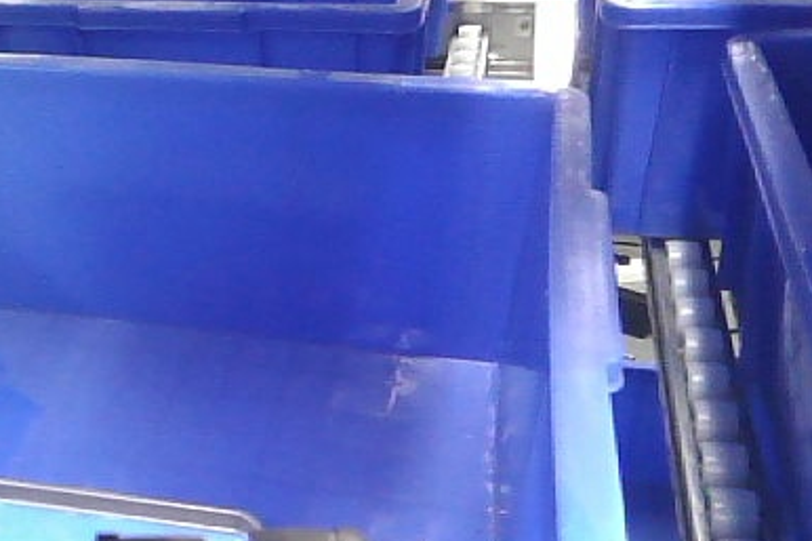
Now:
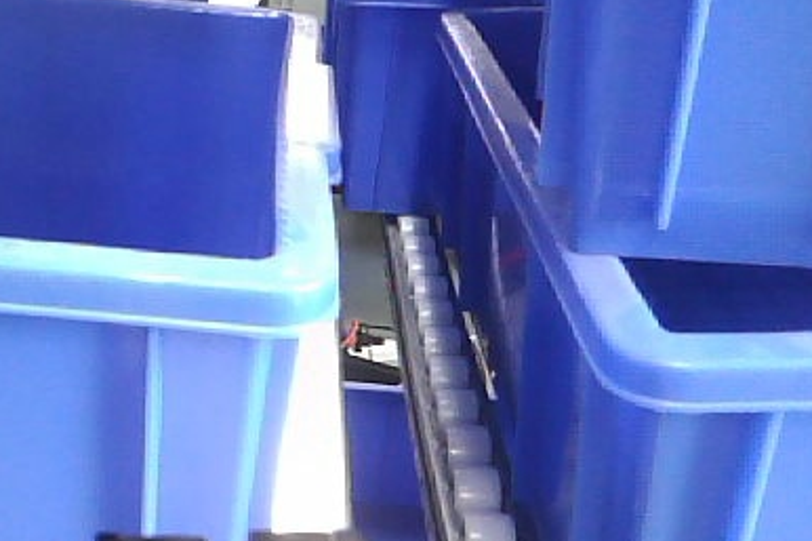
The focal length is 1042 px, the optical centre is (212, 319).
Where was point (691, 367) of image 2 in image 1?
out of view
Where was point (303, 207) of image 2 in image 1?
[588, 481]
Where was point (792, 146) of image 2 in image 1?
out of view
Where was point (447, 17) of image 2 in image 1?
[734, 46]
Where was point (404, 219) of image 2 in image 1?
[673, 244]
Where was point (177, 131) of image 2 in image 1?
[429, 215]
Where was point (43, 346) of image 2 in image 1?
out of view
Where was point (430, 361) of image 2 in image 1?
[701, 442]
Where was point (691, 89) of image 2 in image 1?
out of view
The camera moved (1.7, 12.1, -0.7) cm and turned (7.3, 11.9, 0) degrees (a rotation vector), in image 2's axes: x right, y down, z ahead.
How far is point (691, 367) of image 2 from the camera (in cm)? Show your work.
In image 1: out of view, so can't triangulate
Depth by eye ~ 28.7 cm
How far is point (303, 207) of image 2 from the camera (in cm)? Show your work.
In image 1: (588, 481)
Lens distortion: small
Corrected for the turn = (588, 481) rotated by (-7.3, -11.9, 0) degrees = (364, 609)
Shift in y = 609 - 207 = 402 px
Pixels from centre = 609 - 319 = 290 px
Depth = (focal length * move down - pixels from centre * move ahead) / shift = (1042 * 12.1 - 290 * (-0.7)) / 402 = (12608.2 - (-203)) / 402 = 12811.2 / 402 = 31.9 cm
